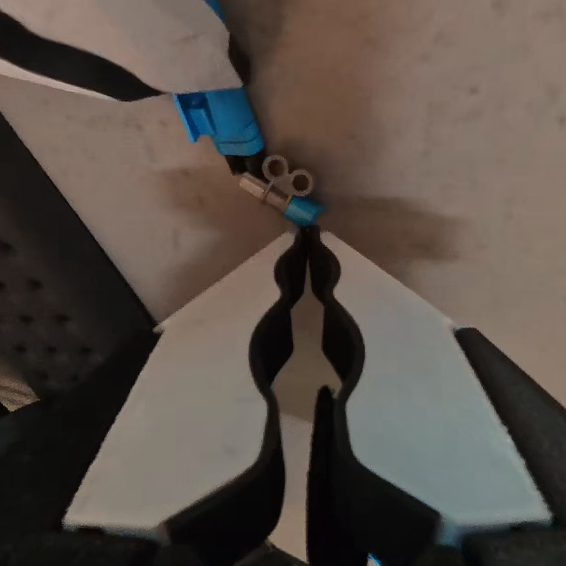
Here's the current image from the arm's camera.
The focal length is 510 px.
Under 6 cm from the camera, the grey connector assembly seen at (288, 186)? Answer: No
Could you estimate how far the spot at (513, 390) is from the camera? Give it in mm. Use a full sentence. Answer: Seen from the camera, the spot at (513, 390) lies at a depth of 80 mm.
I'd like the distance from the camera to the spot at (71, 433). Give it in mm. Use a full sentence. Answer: In this image, the depth of the spot at (71, 433) is roughly 77 mm.
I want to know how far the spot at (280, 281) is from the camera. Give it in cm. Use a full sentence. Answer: From where the picture was taken, the spot at (280, 281) is about 11.2 cm away.
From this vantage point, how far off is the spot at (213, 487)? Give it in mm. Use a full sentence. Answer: Looking through the camera, the spot at (213, 487) is about 68 mm away.
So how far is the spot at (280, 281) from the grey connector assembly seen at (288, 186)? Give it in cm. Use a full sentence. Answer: The spot at (280, 281) and the grey connector assembly seen at (288, 186) are 4.7 cm apart.
